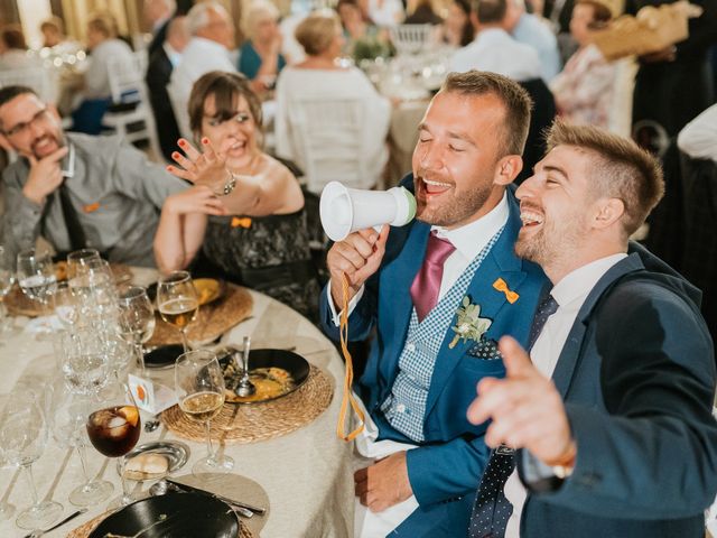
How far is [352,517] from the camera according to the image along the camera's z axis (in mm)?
1513

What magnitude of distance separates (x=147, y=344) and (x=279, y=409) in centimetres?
59

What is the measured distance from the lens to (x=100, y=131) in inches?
264

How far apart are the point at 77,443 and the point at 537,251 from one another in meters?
1.01

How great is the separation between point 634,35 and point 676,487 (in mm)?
3870

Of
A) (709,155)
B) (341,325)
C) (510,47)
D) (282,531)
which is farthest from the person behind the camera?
(510,47)

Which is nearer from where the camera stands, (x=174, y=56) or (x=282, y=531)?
(x=282, y=531)

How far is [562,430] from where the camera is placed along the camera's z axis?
0.90m

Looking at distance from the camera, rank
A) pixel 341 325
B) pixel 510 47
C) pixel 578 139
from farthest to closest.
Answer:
pixel 510 47
pixel 341 325
pixel 578 139

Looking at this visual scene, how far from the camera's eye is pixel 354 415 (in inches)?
64.6

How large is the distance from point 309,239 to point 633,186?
139cm

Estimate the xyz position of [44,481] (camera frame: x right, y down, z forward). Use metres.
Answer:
(-0.62, 0.42, 1.37)

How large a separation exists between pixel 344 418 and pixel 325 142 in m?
3.46

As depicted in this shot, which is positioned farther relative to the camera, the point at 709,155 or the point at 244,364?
the point at 709,155

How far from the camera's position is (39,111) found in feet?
8.91

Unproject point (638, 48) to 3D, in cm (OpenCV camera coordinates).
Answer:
(171, -135, 425)

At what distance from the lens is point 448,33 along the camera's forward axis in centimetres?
710

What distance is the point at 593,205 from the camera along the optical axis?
1413 millimetres

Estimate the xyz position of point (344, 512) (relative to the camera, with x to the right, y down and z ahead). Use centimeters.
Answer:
(-3, 51, 144)

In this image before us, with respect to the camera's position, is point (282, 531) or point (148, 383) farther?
point (148, 383)

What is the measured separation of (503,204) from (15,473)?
1304 millimetres

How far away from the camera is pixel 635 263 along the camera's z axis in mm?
1316

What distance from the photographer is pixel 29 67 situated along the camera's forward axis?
645 cm
